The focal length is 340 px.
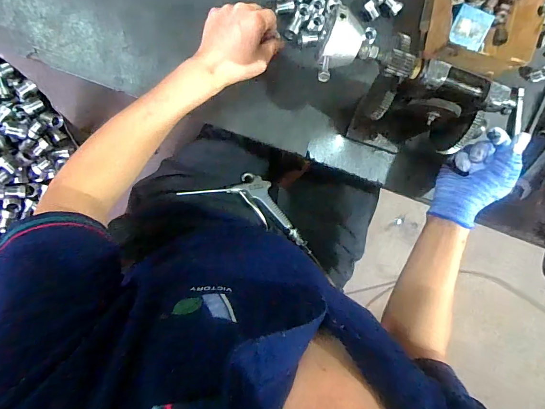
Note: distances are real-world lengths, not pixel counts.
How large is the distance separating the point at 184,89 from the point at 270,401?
31.5 centimetres

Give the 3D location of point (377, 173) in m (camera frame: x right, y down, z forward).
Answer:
(0.153, -0.045, 0.512)

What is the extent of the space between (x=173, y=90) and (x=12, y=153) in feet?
0.798

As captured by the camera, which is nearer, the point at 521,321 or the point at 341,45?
the point at 341,45

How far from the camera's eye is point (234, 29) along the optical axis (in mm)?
371

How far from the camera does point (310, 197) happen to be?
2.053ft

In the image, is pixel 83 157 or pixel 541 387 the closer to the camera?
pixel 83 157

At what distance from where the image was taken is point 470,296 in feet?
4.225

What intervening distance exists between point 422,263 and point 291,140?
246mm

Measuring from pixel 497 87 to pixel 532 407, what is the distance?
151.7 cm

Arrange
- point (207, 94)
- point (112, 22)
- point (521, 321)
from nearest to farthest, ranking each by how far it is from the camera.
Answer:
point (207, 94), point (112, 22), point (521, 321)

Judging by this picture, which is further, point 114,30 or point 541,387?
point 541,387

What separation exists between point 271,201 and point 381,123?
229mm

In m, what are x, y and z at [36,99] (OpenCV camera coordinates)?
(-0.322, -0.144, 0.447)

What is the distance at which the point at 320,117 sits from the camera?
1.593 ft

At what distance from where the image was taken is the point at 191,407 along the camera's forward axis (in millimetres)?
161

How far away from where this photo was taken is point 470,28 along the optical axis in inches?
18.93

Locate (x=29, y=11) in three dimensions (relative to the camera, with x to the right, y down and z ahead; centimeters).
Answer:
(-30.3, -24.1, 41.0)

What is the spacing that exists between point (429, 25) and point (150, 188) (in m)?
0.498

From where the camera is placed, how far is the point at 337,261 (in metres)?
0.616

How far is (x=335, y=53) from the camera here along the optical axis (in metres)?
0.303

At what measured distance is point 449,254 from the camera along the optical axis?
46.3cm

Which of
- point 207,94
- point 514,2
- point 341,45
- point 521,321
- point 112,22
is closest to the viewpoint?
point 341,45
